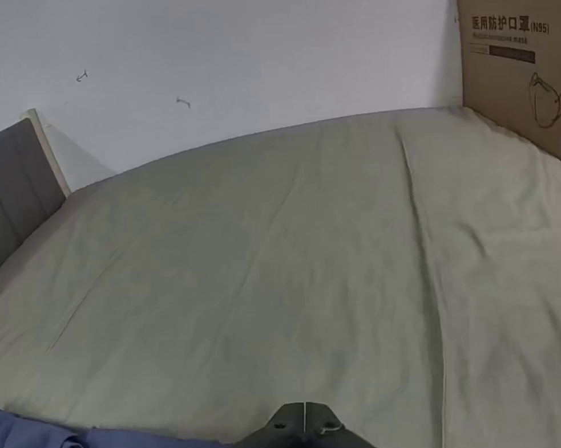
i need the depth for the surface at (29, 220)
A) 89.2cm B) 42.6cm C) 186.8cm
A)
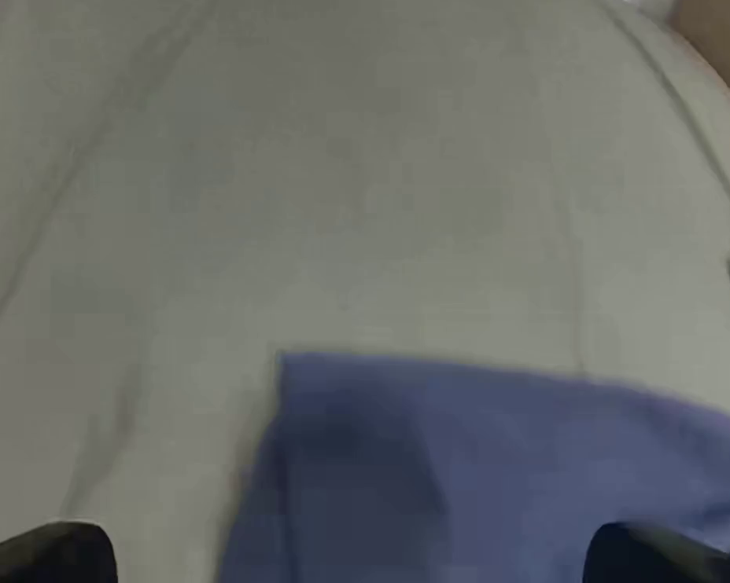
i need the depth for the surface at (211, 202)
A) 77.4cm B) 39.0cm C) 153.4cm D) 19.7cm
D)
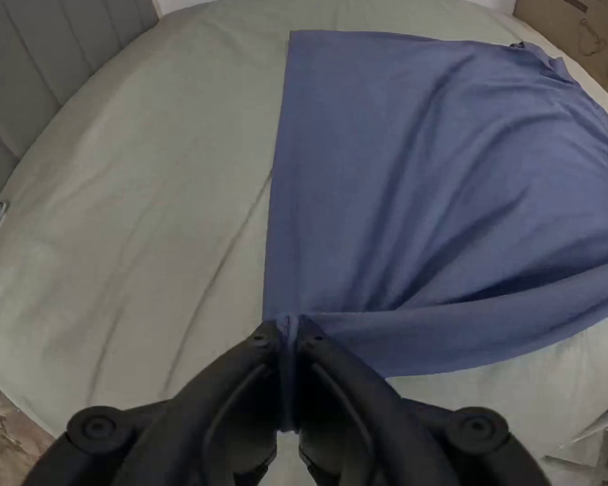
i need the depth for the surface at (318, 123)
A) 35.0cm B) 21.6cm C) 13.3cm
B)
